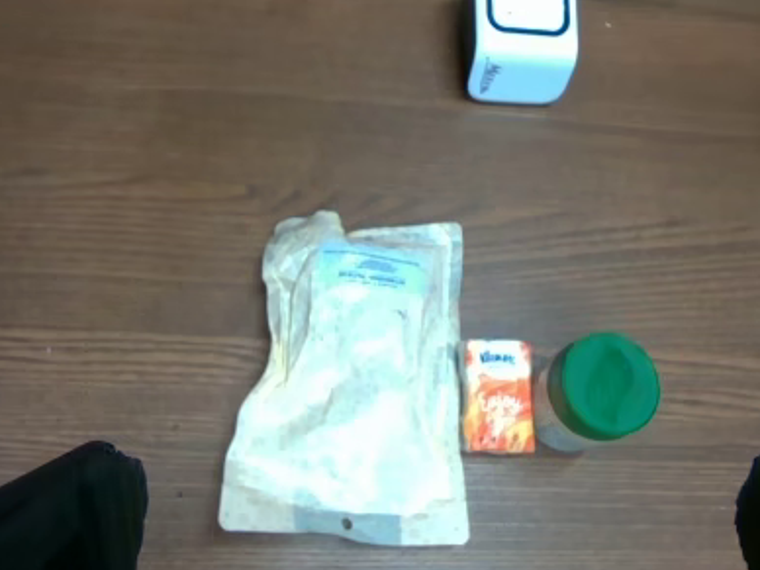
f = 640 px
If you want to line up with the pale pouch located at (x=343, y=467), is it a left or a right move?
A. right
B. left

B.

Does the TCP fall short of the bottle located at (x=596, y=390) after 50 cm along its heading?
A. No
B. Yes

A.

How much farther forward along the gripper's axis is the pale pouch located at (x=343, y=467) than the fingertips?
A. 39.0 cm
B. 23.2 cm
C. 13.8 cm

B.

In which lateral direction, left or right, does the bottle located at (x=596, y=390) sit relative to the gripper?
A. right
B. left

A.

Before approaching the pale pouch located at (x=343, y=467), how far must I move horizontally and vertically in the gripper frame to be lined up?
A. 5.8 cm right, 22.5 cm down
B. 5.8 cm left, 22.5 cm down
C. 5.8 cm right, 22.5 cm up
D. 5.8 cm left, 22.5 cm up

B.

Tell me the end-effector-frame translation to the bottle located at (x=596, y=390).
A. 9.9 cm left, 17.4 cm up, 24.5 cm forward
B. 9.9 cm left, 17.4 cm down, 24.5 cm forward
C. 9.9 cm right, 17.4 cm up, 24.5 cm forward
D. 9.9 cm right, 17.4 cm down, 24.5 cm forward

D.

